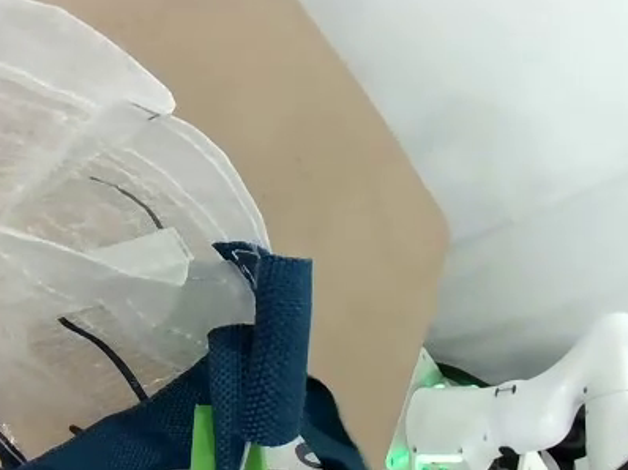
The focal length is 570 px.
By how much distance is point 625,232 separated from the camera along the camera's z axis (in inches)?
50.60

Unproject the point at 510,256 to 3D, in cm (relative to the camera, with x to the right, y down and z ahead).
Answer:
(52.0, 5.1, 145.3)

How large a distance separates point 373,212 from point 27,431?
1.588ft

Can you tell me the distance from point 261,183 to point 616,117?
3.122 ft

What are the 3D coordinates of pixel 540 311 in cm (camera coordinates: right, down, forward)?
(64.1, 20.5, 151.9)

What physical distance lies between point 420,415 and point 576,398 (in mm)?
258

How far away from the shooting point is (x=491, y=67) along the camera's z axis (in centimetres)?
117.9

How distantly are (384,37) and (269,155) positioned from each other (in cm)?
80.2

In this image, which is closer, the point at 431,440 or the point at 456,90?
the point at 431,440

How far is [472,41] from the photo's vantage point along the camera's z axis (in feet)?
3.821

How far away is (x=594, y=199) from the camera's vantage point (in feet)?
4.159

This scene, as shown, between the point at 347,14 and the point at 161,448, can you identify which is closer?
the point at 161,448

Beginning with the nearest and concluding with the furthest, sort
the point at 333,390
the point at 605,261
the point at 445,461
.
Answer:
the point at 333,390 → the point at 445,461 → the point at 605,261

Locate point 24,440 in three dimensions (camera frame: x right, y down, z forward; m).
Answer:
(-0.172, 0.123, 0.296)

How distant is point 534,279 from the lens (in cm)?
146.7

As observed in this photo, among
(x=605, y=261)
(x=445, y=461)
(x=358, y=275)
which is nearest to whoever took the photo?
(x=358, y=275)

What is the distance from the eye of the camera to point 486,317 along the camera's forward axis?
160.5 centimetres

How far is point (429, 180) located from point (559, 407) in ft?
2.607

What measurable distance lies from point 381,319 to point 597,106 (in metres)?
0.827

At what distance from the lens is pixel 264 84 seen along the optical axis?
600 mm

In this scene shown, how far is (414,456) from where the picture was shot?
841 millimetres

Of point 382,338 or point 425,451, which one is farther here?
point 425,451

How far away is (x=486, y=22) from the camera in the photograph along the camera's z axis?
3.694ft
